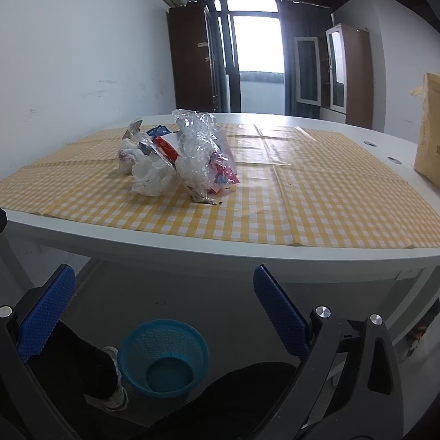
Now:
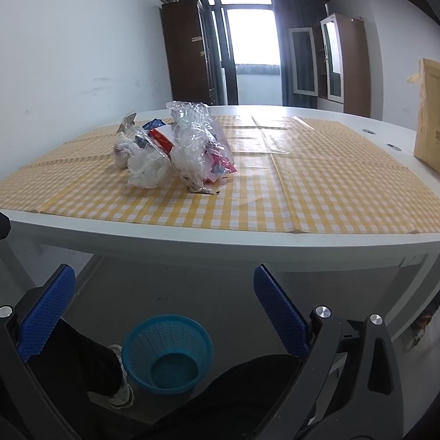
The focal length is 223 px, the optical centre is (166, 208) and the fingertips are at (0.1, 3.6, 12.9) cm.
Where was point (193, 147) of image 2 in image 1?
[198, 158]
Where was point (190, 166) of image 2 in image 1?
[194, 176]
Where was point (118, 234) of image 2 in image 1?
[122, 241]
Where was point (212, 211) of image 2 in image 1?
[215, 221]
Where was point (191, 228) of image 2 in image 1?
[193, 238]
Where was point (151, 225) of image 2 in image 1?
[154, 233]
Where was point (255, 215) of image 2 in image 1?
[256, 227]
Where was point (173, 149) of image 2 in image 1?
[178, 158]
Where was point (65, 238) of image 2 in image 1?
[68, 242]
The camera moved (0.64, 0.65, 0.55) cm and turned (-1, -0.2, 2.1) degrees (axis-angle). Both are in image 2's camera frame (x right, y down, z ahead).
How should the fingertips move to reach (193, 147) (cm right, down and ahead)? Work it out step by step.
In image 1: (198, 158)
Lens distortion: small
Corrected for the turn = (198, 158) rotated by (1, 0.2, -2.1) degrees = (197, 153)
Disparity in y = 153 - 147 = 6 px, too small to triangulate
Estimated depth ~ 30.3 cm
Right of the camera ~ 3.8 cm
Down from the camera ~ -8.5 cm
From the fingertips = (right, down, depth) - fingertips = (3.8, -8.5, 30.3) - (0.1, 3.6, 12.9) = (3.7, -12.1, 17.4) cm
Between the fingers? no
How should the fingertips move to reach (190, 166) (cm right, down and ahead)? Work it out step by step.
In image 1: (194, 176)
Lens distortion: small
Corrected for the turn = (194, 176) rotated by (1, 0.2, -2.1) degrees = (194, 171)
Disparity in y = 171 - 166 = 5 px, too small to triangulate
Estimated depth ~ 30.8 cm
Right of the camera = (x - centre x) * depth / focal length = (190 - 166) * 30.8 / 223 = 3.3 cm
Down from the camera = (y - centre y) * depth / focal length = (166 - 208) * 30.8 / 223 = -5.8 cm
From the fingertips = (right, down, depth) - fingertips = (3.3, -5.8, 30.8) - (0.1, 3.6, 12.9) = (3.2, -9.4, 17.9) cm
Between the fingers? no
